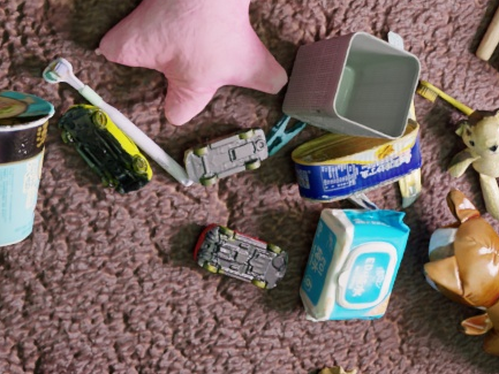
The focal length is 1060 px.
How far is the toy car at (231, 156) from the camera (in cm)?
107.8
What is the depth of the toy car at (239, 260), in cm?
111.7
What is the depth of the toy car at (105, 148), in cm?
101.2
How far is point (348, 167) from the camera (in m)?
1.115
